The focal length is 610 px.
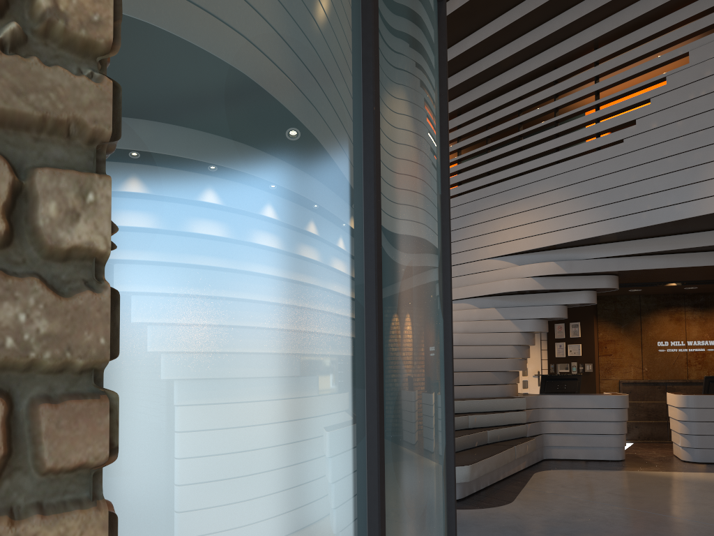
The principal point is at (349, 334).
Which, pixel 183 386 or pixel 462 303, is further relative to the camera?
pixel 462 303

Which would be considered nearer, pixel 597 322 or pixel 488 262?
pixel 488 262

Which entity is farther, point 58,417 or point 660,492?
point 660,492

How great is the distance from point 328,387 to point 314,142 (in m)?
0.42

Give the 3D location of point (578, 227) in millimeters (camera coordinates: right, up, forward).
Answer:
(2837, 1332, 7632)

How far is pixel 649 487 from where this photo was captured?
667 cm

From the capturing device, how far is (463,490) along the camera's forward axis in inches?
244

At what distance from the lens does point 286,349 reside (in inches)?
38.5

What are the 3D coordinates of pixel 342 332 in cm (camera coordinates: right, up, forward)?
(-1, 0, 109)

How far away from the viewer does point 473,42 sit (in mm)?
8172

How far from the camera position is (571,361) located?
11023mm

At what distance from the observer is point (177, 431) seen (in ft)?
2.74

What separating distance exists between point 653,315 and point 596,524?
21.4 ft

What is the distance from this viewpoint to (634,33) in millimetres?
7105

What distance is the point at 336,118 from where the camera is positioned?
1102mm

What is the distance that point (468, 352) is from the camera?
27.8ft

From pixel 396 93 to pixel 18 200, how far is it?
987mm

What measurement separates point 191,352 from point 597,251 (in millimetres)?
7878

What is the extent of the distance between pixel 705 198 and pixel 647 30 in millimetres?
2144

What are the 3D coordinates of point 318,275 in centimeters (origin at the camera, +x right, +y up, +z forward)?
(-5, 10, 104)

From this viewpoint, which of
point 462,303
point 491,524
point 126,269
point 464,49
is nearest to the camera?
point 126,269

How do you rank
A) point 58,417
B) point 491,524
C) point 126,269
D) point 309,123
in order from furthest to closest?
point 491,524 > point 309,123 > point 126,269 > point 58,417

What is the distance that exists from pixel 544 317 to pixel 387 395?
7.69 meters
